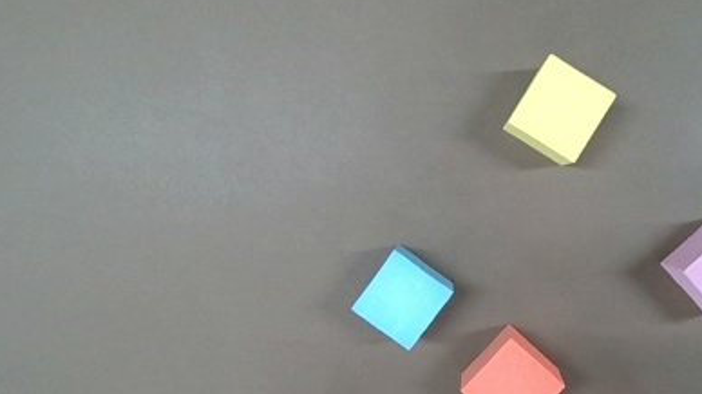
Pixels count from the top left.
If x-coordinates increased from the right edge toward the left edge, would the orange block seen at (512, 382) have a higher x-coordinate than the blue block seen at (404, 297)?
no

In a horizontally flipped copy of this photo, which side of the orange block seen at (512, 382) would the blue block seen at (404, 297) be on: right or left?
right

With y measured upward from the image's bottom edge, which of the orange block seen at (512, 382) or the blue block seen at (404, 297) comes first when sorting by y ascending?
the orange block

